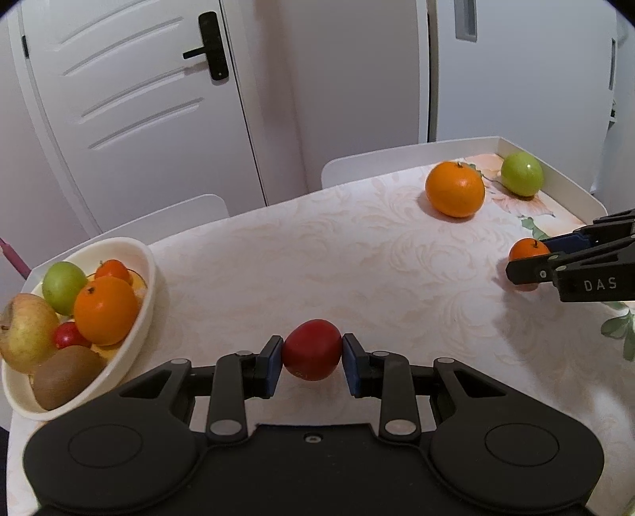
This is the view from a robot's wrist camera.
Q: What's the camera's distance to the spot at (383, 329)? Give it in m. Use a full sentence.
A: The distance from the camera to the spot at (383, 329) comes out to 0.189 m.
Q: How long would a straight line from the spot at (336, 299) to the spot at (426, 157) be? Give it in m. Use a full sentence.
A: The real-world distance between the spot at (336, 299) and the spot at (426, 157) is approximately 0.226 m.
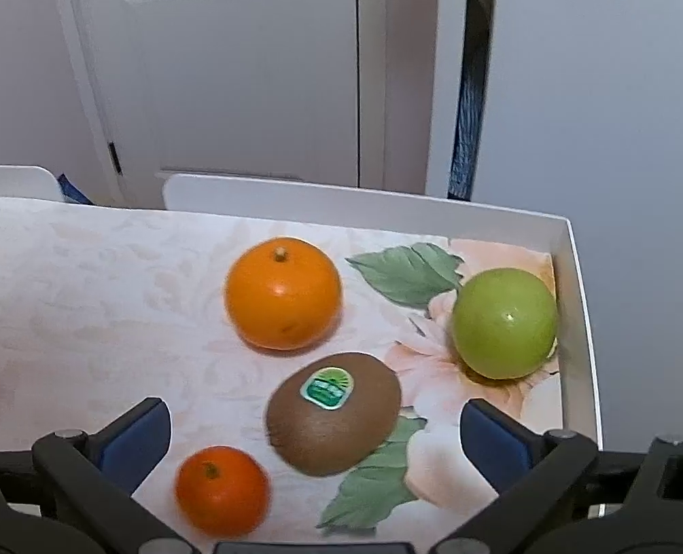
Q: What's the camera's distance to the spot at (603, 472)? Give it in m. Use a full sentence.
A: The distance from the camera to the spot at (603, 472) comes out to 0.081 m.
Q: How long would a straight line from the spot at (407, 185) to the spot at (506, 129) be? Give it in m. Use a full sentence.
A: The real-world distance between the spot at (407, 185) and the spot at (506, 129) is approximately 0.976 m.
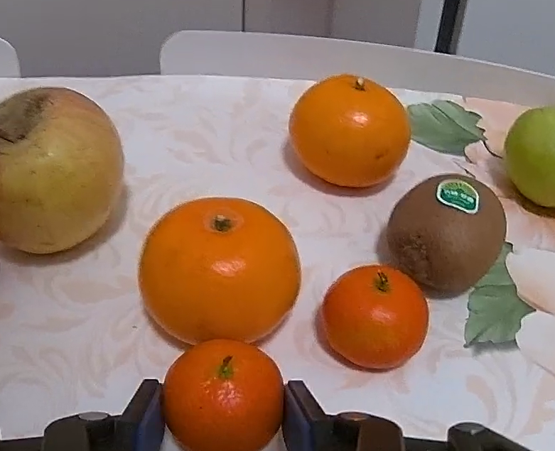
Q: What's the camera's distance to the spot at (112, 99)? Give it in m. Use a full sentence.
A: The distance from the camera to the spot at (112, 99) comes out to 0.316 m.
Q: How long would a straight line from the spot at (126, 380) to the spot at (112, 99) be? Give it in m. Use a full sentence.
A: The real-world distance between the spot at (126, 380) and the spot at (112, 99) is approximately 0.201 m.
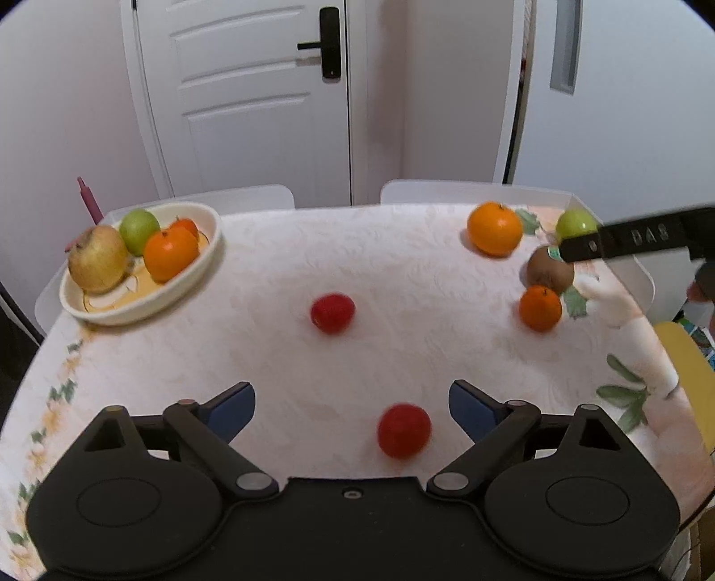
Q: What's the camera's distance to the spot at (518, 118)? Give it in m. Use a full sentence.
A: The distance from the camera to the spot at (518, 118) comes out to 0.376 m.
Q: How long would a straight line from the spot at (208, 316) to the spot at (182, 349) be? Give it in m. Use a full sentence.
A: The real-world distance between the spot at (208, 316) and the spot at (182, 349) is approximately 0.039 m.
